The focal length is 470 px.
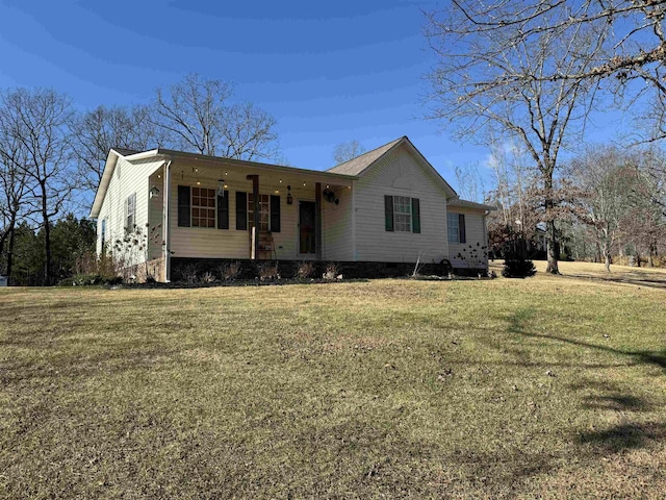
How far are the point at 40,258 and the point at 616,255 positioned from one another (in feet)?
150

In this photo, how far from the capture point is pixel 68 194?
29.2m

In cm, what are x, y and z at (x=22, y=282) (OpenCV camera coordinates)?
(-2032, 214, 3047)

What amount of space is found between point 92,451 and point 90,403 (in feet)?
2.53

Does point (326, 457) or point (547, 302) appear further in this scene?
point (547, 302)

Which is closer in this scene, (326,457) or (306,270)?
(326,457)

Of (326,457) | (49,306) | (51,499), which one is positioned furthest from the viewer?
(49,306)

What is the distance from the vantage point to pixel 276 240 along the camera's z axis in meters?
15.2

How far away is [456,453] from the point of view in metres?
3.58

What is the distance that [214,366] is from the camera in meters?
4.96

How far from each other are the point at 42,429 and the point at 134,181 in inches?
507

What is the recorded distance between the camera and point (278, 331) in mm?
6285

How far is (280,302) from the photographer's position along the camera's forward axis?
834 cm

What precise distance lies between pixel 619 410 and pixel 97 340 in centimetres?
576

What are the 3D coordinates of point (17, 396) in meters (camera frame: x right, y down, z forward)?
(-2.78, 1.29, 4.09)

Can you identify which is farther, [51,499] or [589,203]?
[589,203]

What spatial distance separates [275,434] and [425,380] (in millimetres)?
1849

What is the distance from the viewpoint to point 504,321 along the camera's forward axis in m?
7.19

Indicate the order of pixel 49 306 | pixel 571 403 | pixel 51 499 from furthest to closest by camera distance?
pixel 49 306
pixel 571 403
pixel 51 499

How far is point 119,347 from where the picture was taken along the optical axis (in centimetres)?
542

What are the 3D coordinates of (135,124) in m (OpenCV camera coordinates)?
(-13.83, -8.79, 32.66)

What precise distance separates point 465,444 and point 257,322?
12.3ft

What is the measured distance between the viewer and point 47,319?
668 centimetres
